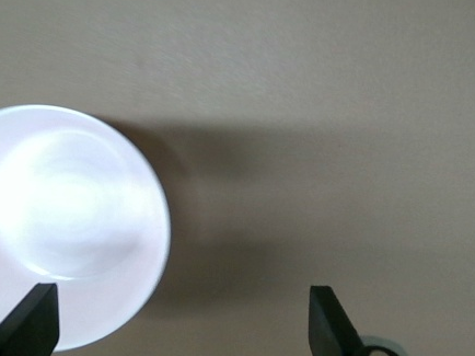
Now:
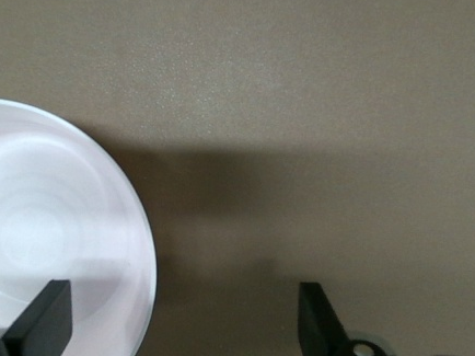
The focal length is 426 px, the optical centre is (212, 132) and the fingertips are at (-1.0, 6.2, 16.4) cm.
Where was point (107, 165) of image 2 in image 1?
[131, 153]
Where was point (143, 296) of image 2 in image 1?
[156, 255]
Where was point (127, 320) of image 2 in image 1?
[142, 273]
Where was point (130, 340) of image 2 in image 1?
[145, 287]
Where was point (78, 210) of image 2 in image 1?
[106, 188]
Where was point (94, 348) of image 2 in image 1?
[116, 292]
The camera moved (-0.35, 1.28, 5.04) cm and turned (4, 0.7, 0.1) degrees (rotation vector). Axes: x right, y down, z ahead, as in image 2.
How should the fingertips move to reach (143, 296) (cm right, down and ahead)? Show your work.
In image 1: (156, 255)
Lens distortion: small
Without the rotation = (156, 255) rotated by (-4, -0.7, -0.1) degrees = (150, 288)
Shift in y = 288 − 296 = -8 px, too small to triangulate
Depth ≈ 16.0 cm
Right of the camera = (x − centre x) × depth / focal length = (143 − 212) × 16.0 / 426 = -2.6 cm
Down from the camera = (y − centre y) × depth / focal length = (296 − 132) × 16.0 / 426 = 6.2 cm
Offset = (right, down, depth) − fingertips = (-2.6, 6.2, 16.0) − (-1.0, 6.2, 16.4) = (-1.6, 0.0, -0.4) cm
Between the fingers? yes
